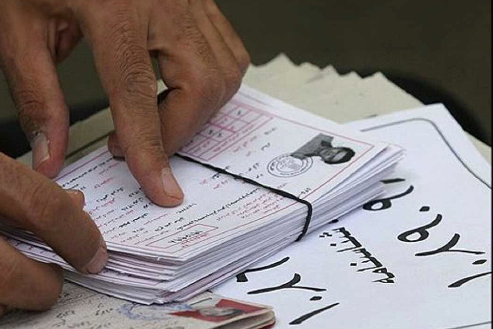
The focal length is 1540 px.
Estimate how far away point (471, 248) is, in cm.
67.5
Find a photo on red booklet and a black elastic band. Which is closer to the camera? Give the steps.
Photo on red booklet: at (219, 311), depth: about 63.0 cm
Black elastic band: at (263, 185), depth: about 70.6 cm
Depths: 63.0 < 70.6
Answer: photo on red booklet
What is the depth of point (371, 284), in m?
0.653
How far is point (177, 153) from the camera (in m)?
0.745
